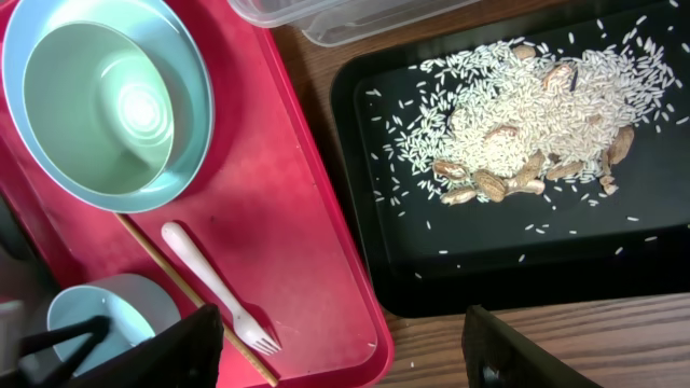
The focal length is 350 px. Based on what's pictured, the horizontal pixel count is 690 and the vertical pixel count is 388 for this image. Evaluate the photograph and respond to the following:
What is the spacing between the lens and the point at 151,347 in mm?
67

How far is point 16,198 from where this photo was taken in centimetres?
32.9

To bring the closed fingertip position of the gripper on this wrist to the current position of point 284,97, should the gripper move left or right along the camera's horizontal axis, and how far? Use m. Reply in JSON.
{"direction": "left", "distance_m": 0.043}

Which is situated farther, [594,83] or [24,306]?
[24,306]

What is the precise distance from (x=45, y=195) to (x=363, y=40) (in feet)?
1.09

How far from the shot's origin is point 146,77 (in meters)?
0.28

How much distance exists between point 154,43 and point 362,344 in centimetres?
30.0

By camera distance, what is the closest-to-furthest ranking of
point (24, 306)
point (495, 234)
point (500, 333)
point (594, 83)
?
point (500, 333)
point (594, 83)
point (495, 234)
point (24, 306)

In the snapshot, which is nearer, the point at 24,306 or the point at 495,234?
the point at 495,234

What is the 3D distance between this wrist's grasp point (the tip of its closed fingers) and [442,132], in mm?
191

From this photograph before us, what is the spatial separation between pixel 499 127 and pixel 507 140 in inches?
0.41

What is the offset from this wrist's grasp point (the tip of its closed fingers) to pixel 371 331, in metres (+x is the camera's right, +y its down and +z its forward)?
(0.027, 0.088, 0.215)

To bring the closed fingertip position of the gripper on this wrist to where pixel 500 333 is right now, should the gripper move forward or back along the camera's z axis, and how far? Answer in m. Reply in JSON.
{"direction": "back", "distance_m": 0.020}

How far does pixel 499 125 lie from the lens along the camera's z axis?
0.24 m

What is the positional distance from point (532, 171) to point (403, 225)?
0.326 ft

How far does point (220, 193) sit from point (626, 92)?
1.001 ft

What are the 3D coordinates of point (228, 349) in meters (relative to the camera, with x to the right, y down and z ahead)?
(-0.113, 0.155, 0.344)

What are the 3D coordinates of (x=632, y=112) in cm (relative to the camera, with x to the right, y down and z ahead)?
(19.1, -5.3, 22.7)

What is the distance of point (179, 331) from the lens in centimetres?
7.4

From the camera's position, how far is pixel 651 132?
0.23 metres

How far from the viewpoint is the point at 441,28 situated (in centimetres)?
23.5

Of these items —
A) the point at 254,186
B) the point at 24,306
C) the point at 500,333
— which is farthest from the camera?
the point at 24,306

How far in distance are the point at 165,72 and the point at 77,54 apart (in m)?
0.08

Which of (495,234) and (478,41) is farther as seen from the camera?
(495,234)

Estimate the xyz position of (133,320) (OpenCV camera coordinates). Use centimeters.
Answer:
(-21.1, 12.9, 35.1)

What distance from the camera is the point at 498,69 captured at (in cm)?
23.5

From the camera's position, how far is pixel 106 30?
238 mm
